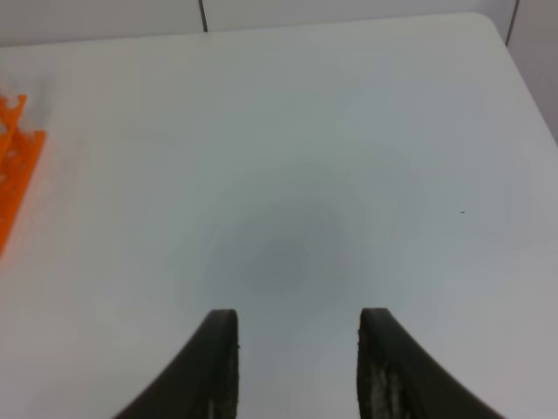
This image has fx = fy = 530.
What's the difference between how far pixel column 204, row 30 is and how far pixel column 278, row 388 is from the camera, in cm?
30.4 cm
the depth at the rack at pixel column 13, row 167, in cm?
52.0 cm
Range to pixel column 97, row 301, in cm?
43.5 cm
